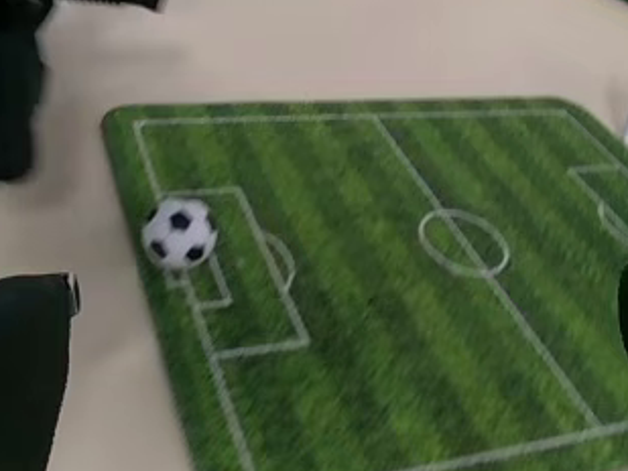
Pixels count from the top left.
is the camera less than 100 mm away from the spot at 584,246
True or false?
False.
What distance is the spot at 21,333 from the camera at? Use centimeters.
Approx. 8.7 cm.
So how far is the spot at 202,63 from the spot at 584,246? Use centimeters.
Approx. 18.5 cm.
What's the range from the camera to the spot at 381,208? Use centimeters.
Approx. 30.1 cm.
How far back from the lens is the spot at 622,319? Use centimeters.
Approx. 9.8 cm.
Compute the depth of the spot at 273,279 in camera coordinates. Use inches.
Approx. 10.2 in.
